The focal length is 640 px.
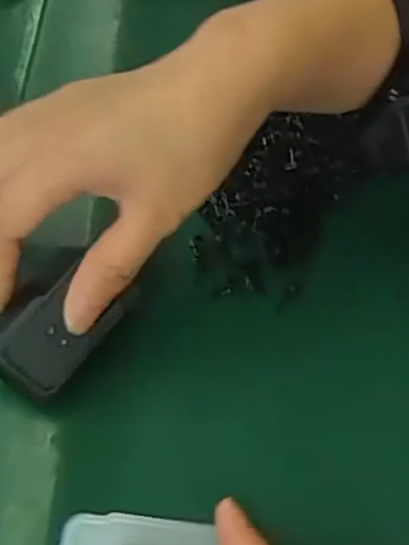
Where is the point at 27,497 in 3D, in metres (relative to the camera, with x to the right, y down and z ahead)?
(-0.072, 0.091, 0.255)

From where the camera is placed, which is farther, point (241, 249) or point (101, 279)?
point (241, 249)

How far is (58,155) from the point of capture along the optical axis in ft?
0.76

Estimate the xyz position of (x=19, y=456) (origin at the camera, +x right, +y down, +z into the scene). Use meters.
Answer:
(-0.078, 0.077, 0.264)

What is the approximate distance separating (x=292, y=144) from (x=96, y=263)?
0.512 ft

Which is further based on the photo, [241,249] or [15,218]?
[241,249]

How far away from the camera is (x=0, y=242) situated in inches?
9.70

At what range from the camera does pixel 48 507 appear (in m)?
0.25

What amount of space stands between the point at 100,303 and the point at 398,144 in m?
0.15

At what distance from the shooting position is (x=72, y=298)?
0.829 ft

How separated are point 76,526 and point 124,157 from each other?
5.70 inches

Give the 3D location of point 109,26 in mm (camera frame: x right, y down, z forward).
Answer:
(-61, -157, 409)

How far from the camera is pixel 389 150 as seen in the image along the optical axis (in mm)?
284

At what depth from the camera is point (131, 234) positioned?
9.88 inches

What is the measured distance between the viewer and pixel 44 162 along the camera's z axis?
0.23 metres

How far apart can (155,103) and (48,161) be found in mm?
44

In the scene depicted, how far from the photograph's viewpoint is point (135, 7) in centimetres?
45.7

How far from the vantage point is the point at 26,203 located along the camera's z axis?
23.9 centimetres

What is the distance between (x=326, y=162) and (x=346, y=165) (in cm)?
1.1
